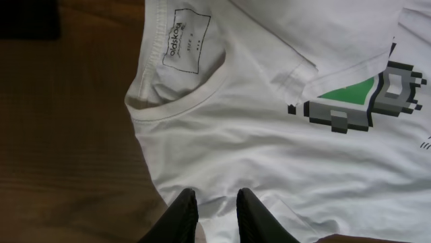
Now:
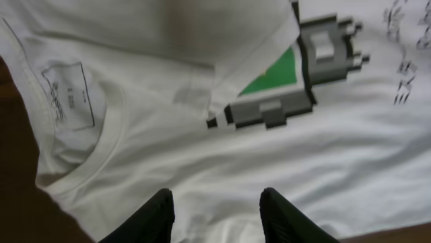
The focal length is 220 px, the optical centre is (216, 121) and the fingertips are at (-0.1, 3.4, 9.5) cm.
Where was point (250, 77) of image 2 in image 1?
[335, 87]
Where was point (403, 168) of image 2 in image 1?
[405, 197]
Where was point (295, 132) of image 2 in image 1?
[346, 141]
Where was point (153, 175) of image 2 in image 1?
[228, 134]
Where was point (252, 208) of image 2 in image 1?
[289, 188]
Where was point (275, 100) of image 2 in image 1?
[343, 111]
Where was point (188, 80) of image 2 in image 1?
[292, 69]
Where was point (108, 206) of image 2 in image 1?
[175, 147]
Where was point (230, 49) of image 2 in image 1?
[333, 59]
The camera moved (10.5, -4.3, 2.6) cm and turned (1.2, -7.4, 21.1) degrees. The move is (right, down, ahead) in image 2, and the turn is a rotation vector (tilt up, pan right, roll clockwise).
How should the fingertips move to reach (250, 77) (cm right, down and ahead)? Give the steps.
Same point in image 1: (335, 87)
Lens distortion: small
Without the rotation = (335, 87) rotated by (-1.2, 7.4, -21.1) degrees = (352, 40)
Parallax in x = 352 - 250 = 102 px
Pixels from centre = 352 - 216 = 136 px
Depth = (focal length × move right - pixels from centre × move ahead) / parallax = (220 × 10.5 - 136 × 2.6) / 102 = (2310 - 353.6) / 102 = 1956.4 / 102 = 19.2 cm
Right of the camera = (x - centre x) × depth / focal length = (250 - 216) × 19.2 / 220 = 3.0 cm
Down from the camera = (y - centre y) × depth / focal length = (77 - 121) × 19.2 / 220 = -3.8 cm
From the fingertips = (right, down, depth) - fingertips = (3.0, -3.8, 19.2) - (-0.1, 3.4, 9.5) = (3.1, -7.2, 9.7) cm
Between the fingers? no
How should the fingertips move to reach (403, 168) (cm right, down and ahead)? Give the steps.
Same point in image 1: (405, 197)
Lens distortion: small
Without the rotation = (405, 197) rotated by (-1.2, 7.4, -21.1) degrees = (480, 123)
Parallax in x = 480 - 403 = 77 px
Pixels from centre = 480 - 216 = 264 px
Depth = (focal length × move right - pixels from centre × move ahead) / parallax = (220 × 10.5 - 264 × 2.6) / 77 = (2310 - 686.4) / 77 = 1623.6 / 77 = 21.1 cm
Right of the camera ≈ 18.3 cm
Down from the camera ≈ 4.6 cm
From the fingertips = (right, down, depth) - fingertips = (18.3, 4.6, 21.1) - (-0.1, 3.4, 9.5) = (18.4, 1.2, 11.6) cm
Between the fingers? no
